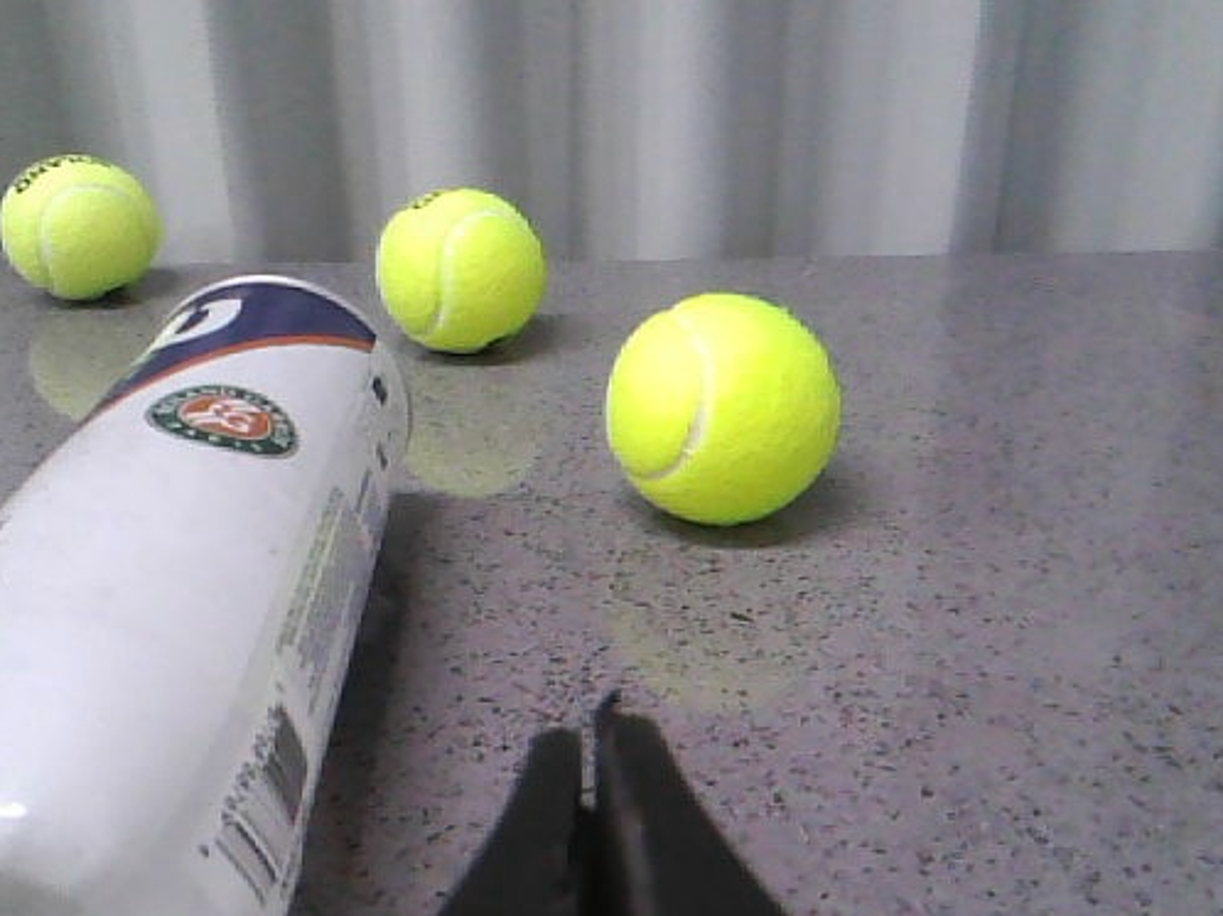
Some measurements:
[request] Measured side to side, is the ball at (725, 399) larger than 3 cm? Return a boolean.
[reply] True
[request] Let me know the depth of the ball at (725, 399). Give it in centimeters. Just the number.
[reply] 31.5
